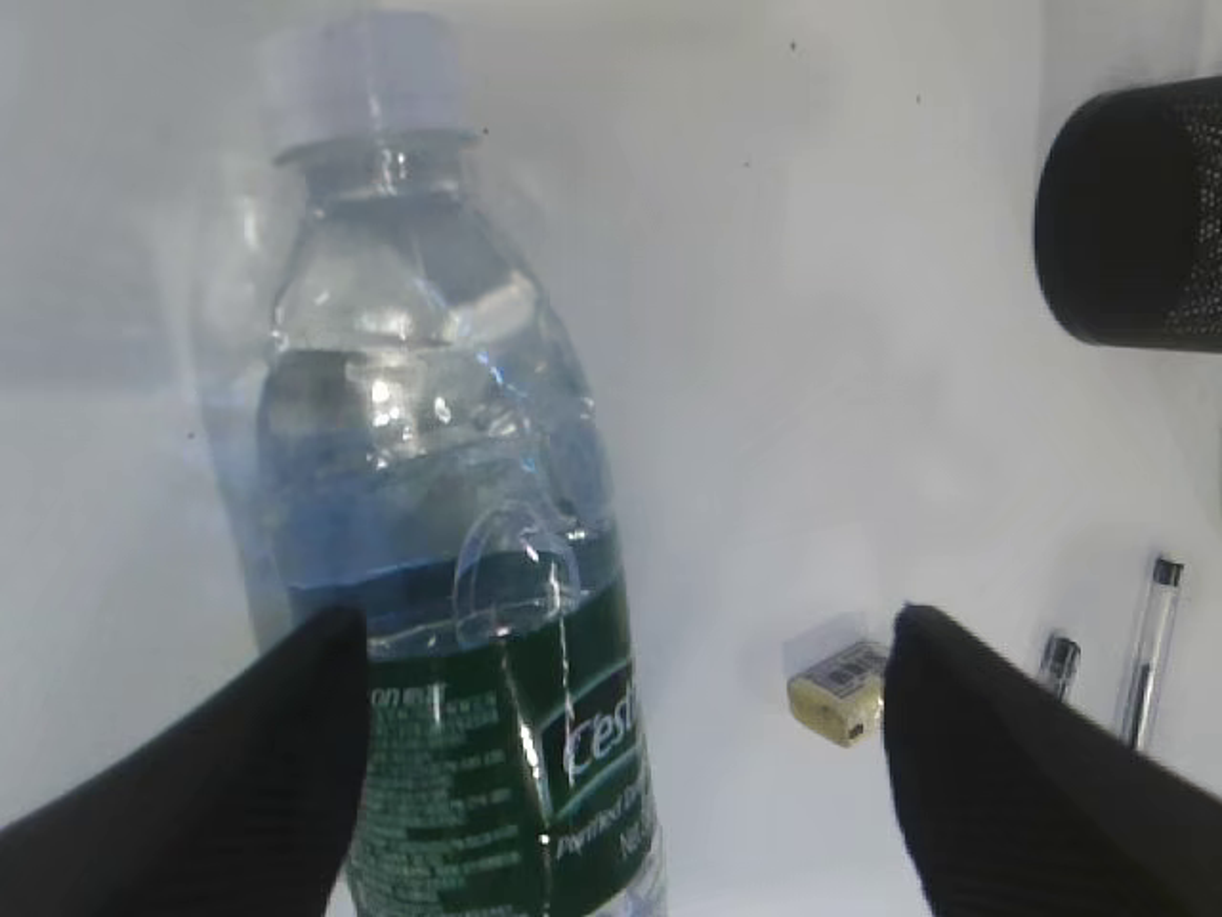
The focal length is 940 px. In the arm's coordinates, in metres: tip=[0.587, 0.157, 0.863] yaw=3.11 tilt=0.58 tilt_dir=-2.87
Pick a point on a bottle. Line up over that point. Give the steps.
Bottle: pixel (434, 488)
Where the gripper would land: (512, 589)
Gap right in the image ≈ -0.010 m
Gap up in the image ≈ 0.017 m
Image right, in the arm's axes = (cos(yaw), sin(yaw)) = (cos(3.11), sin(3.11)) = (-1.000, 0.032)
Image up, in the arm's axes = (-sin(yaw), cos(yaw)) = (-0.032, -1.000)
Move = gap right × image right + gap up × image up = -0.010 × (-1.000, 0.032) + 0.017 × (-0.032, -1.000) = (0.009, -0.017) m
Target = tip + move = (0.587, 0.157) + (0.009, -0.017) = (0.596, 0.140) m
Length of the move = √(0.009² + (-0.017)²) = 0.019 m
Lined up before moving (within 0.02 m)? 0.019 < 0.02, so yes
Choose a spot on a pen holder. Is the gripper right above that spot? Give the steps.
Pen holder: pixel (1131, 186)
Where the gripper would land: (512, 589)
Gap right in the image ≈ 0.205 m
Gap up in the image ≈ 0.070 m
Image right, in the arm's axes = (cos(yaw), sin(yaw)) = (cos(3.11), sin(3.11)) = (-1.000, 0.032)
Image up, in the arm's axes = (-sin(yaw), cos(yaw)) = (-0.032, -1.000)
Move = gap right × image right + gap up × image up = 0.205 × (-1.000, 0.032) + 0.070 × (-0.032, -1.000) = (-0.207, -0.063) m
Target = tip + move = (0.587, 0.157) + (-0.207, -0.063) = (0.380, 0.094) m
Length of the move = √((-0.207)² + (-0.063)²) = 0.216 m
Lined up (within 0.02 m)? 0.216 ≥ 0.02, so no
